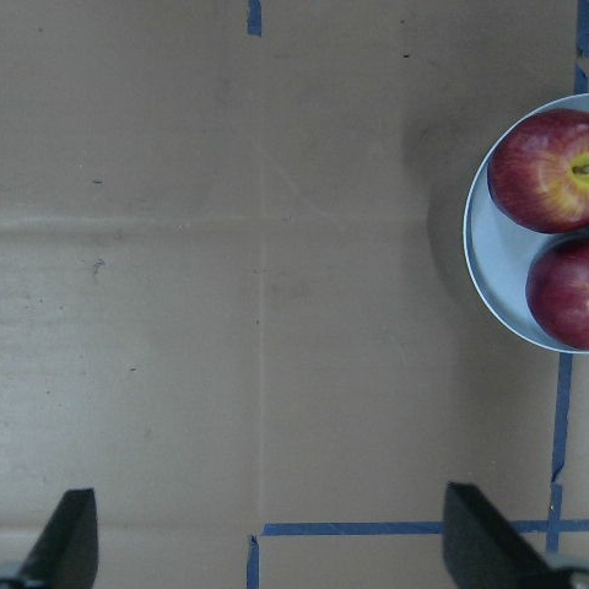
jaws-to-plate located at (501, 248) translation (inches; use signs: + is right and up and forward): [+7, +3, +10]
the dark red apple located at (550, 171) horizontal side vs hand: right
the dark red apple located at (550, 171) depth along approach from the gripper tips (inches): 8
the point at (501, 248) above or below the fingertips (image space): above
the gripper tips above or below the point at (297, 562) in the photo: above
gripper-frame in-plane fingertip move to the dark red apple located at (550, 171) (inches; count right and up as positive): [+7, +5]
